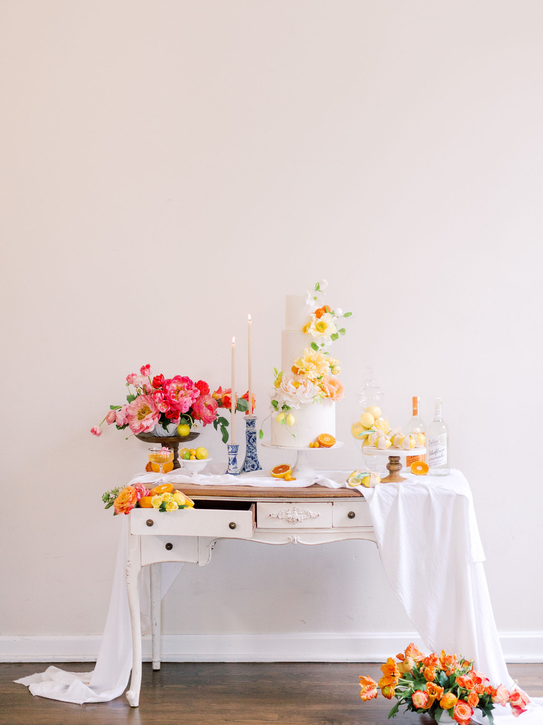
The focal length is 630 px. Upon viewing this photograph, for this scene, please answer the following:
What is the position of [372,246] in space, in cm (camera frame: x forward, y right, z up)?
(257, 41, 47)

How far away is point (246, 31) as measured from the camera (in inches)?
101

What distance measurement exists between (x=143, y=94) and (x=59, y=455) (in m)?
1.53

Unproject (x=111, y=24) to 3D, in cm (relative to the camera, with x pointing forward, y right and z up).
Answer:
(260, -65, 138)

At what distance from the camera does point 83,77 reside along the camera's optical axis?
2612 millimetres

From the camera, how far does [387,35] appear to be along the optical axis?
256 cm

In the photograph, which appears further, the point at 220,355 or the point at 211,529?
the point at 220,355

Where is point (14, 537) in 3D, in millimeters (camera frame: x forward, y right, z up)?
(2627, -1069, -730)

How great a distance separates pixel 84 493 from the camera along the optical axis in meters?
2.62

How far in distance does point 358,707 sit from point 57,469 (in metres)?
1.48

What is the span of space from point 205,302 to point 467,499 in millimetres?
1272

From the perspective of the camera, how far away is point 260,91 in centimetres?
258

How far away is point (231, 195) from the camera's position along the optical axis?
8.50 ft

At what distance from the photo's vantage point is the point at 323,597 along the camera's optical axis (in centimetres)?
255

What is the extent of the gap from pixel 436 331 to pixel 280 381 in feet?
2.49

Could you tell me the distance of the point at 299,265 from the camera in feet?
8.46

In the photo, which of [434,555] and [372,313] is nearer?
[434,555]

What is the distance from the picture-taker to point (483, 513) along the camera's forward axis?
2.55 metres

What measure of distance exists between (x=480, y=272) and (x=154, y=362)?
138 centimetres

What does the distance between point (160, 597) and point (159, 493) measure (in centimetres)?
63

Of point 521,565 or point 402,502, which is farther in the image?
point 521,565
